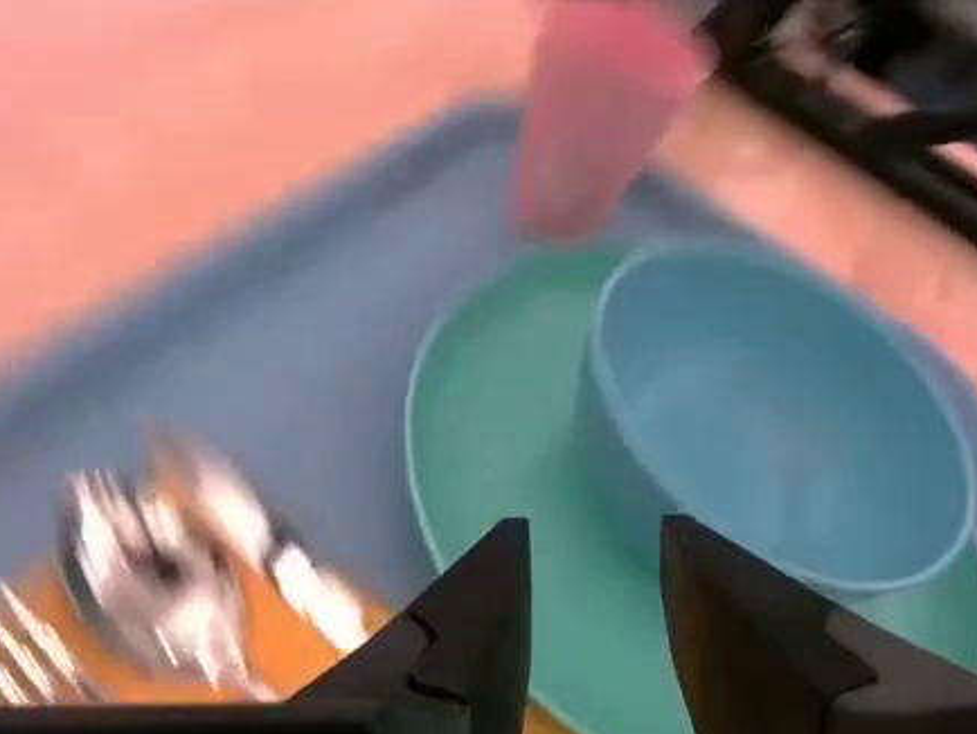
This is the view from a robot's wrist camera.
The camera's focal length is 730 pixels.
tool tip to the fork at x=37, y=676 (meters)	0.182
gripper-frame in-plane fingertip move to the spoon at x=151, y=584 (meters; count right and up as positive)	-0.125, -0.070
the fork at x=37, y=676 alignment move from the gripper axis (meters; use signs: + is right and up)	-0.147, -0.083
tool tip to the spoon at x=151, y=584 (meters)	0.172
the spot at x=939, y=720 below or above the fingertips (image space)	below
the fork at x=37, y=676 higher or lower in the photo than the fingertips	lower
